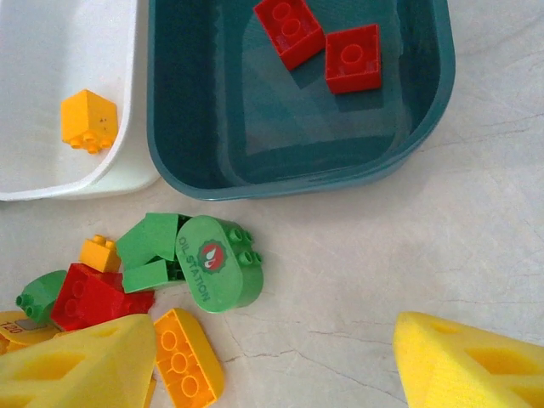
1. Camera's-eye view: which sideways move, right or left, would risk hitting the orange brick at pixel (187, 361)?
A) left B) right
A) left
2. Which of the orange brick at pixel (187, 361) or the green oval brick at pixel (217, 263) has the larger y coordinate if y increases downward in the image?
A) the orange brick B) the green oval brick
A) the orange brick
